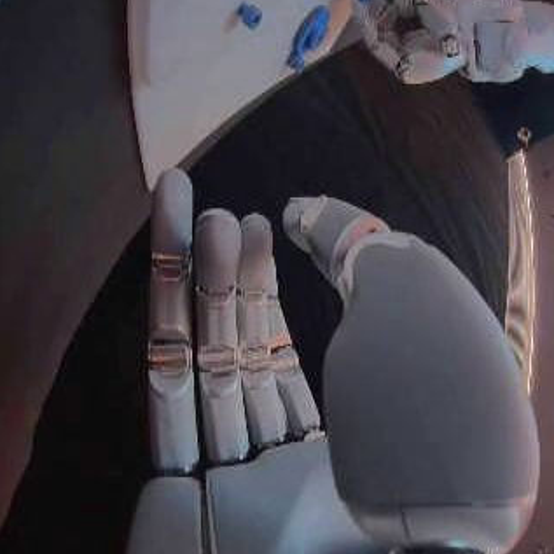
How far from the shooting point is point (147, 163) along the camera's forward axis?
0.20 metres

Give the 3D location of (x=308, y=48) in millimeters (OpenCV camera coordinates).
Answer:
(29, -248, 263)

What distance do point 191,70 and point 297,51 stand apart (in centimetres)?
17.7

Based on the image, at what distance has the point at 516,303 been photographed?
1227 mm

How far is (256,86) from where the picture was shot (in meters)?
0.28

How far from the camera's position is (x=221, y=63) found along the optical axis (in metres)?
0.18

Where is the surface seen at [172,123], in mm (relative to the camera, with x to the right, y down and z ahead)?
(-97, -109, 189)

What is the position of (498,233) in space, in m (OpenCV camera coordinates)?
(1.817, -0.346, 1.368)

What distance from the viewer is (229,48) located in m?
0.17

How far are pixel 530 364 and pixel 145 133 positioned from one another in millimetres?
2039

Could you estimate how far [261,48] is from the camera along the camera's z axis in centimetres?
21.2

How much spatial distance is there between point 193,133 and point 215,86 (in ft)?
0.15

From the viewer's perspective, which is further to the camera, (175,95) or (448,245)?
(448,245)

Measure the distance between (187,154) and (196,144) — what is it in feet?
0.06

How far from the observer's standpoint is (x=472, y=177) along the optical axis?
3.957 feet

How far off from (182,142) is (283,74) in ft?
0.61

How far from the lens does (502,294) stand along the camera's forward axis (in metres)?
1.31

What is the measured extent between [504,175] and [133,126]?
2.89 metres

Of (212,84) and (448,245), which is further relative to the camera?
(448,245)

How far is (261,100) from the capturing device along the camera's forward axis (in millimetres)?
328
